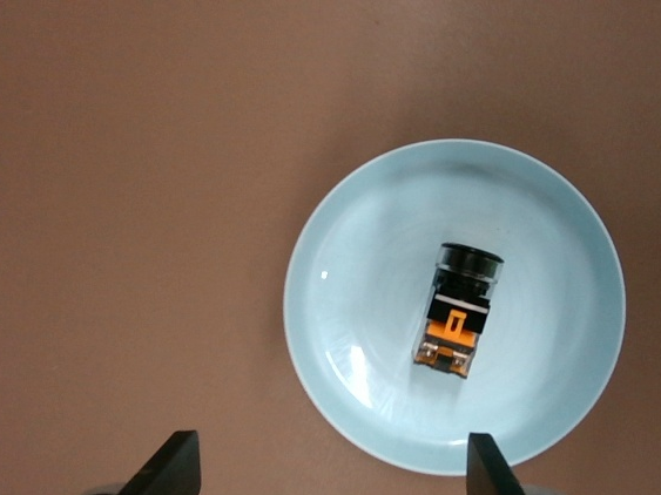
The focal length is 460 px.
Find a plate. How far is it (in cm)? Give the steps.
Pixel: (336, 292)
Endpoints: (286, 340), (621, 272)
Size in pixels = √((621 - 286)² + (340 - 272)²) = 342 px
Physical size ≈ 18.5 cm
Distance = focal length × physical size / size in pixels = 460 × 18.5 / 342 = 24.9 cm
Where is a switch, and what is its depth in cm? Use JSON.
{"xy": [459, 314], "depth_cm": 23.1}
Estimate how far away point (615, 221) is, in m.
0.26
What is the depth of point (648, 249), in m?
0.26
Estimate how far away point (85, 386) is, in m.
0.29
